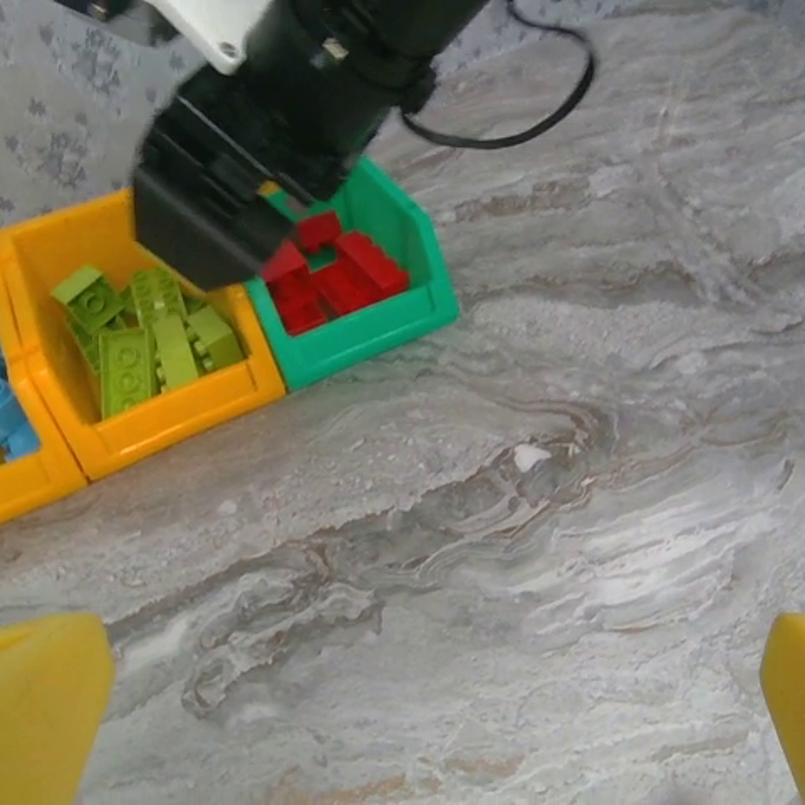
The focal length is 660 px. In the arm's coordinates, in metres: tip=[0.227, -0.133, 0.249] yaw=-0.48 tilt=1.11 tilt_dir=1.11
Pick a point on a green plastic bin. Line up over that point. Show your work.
Green plastic bin: pixel (373, 208)
Where the gripper would land: below the picture
Gap right in the picture ≈ -0.047 m
Gap up in the picture ≈ 0.357 m
Picture right, in the arm's axes = (cos(yaw), sin(yaw)) = (cos(-0.48), sin(-0.48)) = (0.887, -0.462)
Picture up, in the arm's axes = (-sin(yaw), cos(yaw)) = (0.462, 0.887)
Move = gap right × picture right + gap up × picture up = -0.047 × (0.887, -0.462) + 0.357 × (0.462, 0.887) = (0.123, 0.338) m
New position = tip + move = (0.227, -0.133) + (0.123, 0.338) = (0.350, 0.205) m
Length of the move = √(0.123² + 0.338²) = 0.360 m
Lined up already (within 0.02 m)? 0.360 ≥ 0.02, so no
